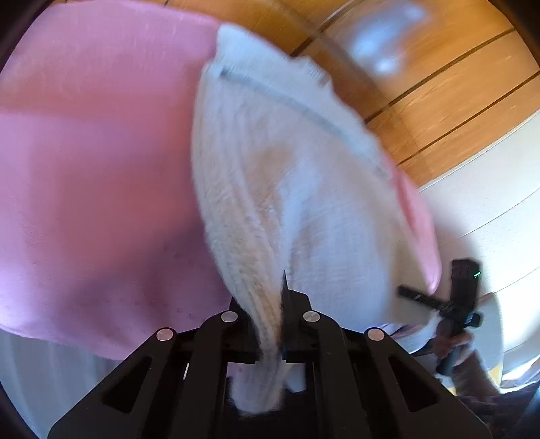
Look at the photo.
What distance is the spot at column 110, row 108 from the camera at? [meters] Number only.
0.112

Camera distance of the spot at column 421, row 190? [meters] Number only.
1.087

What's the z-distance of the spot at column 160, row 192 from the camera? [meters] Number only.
0.122

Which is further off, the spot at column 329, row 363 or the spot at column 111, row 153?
spot at column 111, row 153

